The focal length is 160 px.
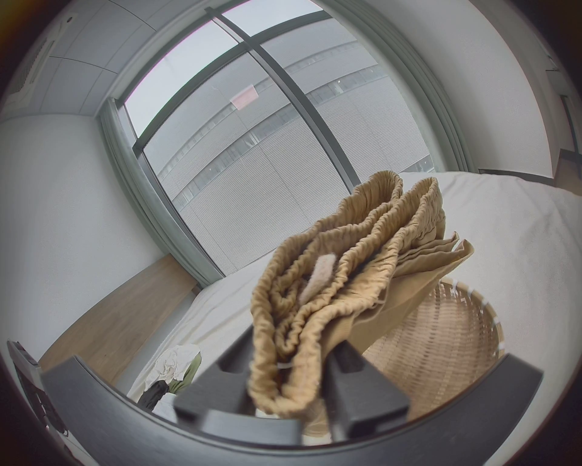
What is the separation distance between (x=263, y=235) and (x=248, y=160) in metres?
0.604

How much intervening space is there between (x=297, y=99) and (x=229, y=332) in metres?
1.369

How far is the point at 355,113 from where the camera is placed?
86.6 centimetres

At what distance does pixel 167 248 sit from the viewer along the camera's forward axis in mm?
1198

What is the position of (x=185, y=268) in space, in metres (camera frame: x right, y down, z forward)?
(-0.959, 0.316, 1.260)

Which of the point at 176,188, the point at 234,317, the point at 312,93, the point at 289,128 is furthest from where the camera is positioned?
the point at 176,188

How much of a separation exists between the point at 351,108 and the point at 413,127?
49.6cm

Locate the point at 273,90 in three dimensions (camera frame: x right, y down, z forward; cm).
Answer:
(-13.2, -109.2, 94.2)

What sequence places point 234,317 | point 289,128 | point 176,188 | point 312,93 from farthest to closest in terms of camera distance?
1. point 176,188
2. point 289,128
3. point 312,93
4. point 234,317

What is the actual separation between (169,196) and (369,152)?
1730 millimetres

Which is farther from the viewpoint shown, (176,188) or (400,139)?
(176,188)

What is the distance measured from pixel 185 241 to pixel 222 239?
328mm

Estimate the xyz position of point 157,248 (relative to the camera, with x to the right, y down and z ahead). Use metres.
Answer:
(-1.271, 0.138, 1.218)

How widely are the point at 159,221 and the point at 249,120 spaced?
1102mm

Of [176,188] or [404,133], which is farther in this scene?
[176,188]

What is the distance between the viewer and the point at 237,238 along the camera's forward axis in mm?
1297

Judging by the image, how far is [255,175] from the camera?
3.781ft

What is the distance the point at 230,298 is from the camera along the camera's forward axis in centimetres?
81.5

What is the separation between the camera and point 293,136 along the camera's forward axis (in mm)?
1058

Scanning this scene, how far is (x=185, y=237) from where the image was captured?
1211 mm

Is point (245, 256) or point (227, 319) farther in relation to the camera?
point (245, 256)

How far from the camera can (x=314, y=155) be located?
42.91 inches

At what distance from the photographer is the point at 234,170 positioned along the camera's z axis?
1146mm
